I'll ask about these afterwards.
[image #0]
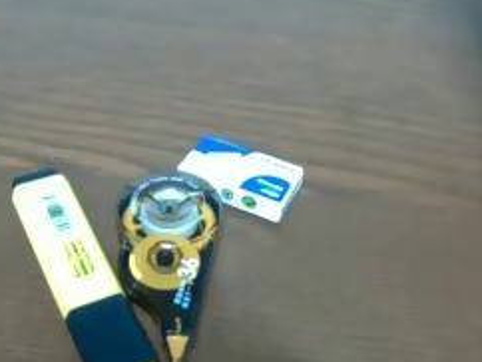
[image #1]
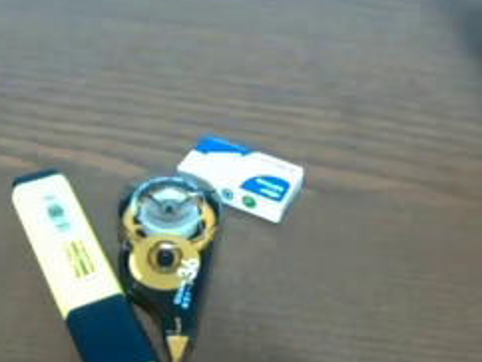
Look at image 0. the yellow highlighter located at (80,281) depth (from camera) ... 253 millimetres
